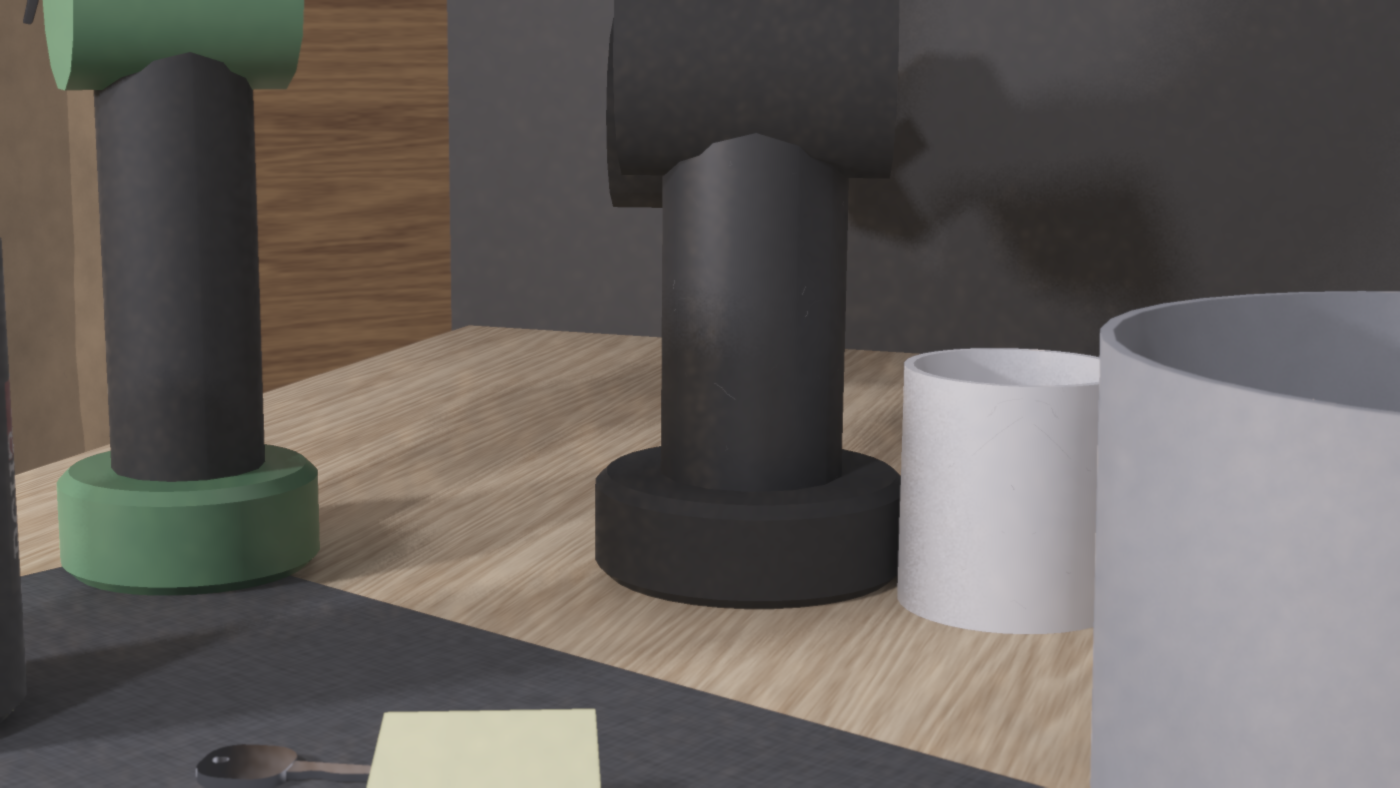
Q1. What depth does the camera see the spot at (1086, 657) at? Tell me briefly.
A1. 59.0 centimeters, roughly.

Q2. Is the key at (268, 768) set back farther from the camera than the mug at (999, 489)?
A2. no

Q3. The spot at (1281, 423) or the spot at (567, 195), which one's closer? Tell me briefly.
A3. The spot at (1281, 423), it seems.

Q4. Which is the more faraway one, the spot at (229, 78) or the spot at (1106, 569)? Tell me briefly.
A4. Farther: the spot at (229, 78)

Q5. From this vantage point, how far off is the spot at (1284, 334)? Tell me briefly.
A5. 53.2 centimeters.

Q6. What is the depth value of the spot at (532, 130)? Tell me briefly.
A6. Looks like 119.0 centimeters.

